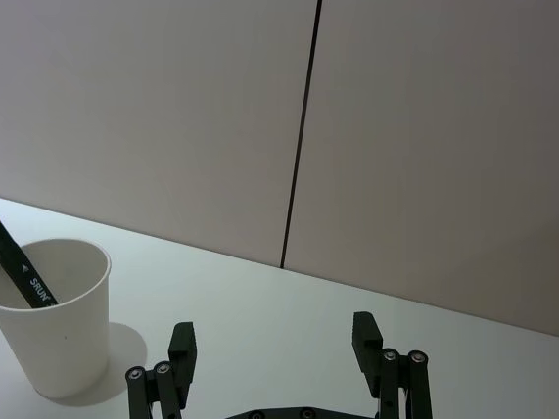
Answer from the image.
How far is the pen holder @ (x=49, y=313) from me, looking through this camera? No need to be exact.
About 0.25 m.
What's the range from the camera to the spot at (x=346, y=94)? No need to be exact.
About 0.38 m.
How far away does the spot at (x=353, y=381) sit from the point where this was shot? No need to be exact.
About 0.38 m.
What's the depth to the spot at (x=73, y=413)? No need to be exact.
About 0.31 m.
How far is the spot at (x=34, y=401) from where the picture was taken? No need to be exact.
About 0.32 m.
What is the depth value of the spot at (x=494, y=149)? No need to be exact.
About 0.37 m.
